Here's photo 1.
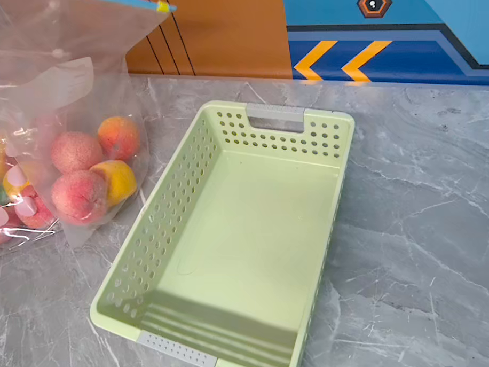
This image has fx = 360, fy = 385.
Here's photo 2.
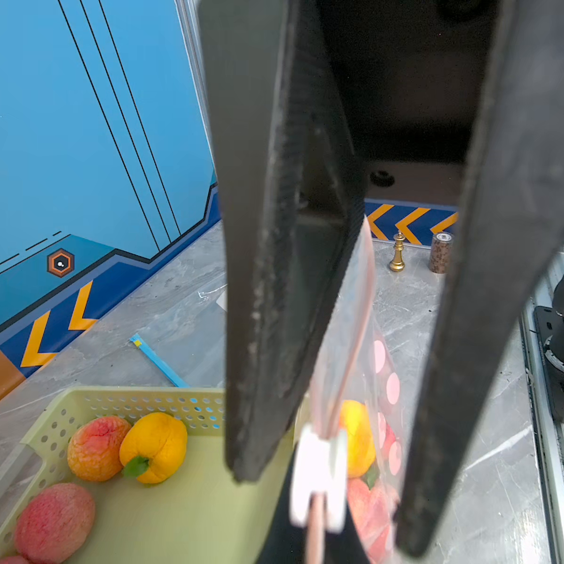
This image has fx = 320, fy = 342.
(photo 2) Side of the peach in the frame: left.
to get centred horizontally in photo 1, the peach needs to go right.
